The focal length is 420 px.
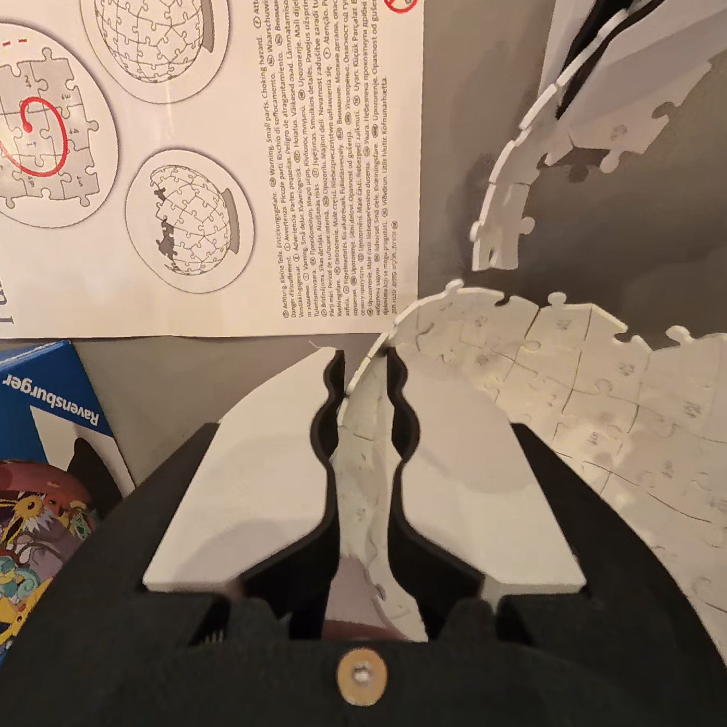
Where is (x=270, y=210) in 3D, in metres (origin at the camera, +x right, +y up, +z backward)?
(-0.035, 0.056, -0.161)

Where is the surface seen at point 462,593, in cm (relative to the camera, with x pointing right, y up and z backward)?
(1.5, -3.6, -6.3)

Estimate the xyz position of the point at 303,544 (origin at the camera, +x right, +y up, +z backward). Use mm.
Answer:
(-10, -30, -67)

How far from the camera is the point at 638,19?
87 millimetres

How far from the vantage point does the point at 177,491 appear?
7.6 centimetres

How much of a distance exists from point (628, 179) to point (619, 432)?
0.295 ft

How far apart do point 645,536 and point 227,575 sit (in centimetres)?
13.3

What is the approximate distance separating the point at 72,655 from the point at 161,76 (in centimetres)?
16.8

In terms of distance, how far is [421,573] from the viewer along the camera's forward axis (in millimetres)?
68

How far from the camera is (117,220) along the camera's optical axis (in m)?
0.165

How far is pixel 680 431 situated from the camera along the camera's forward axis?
0.417 feet

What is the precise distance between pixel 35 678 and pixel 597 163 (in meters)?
0.194

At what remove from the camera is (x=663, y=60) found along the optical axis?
9.0cm

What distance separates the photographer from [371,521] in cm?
13.9

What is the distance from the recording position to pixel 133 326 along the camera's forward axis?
0.583ft

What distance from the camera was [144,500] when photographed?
0.074m
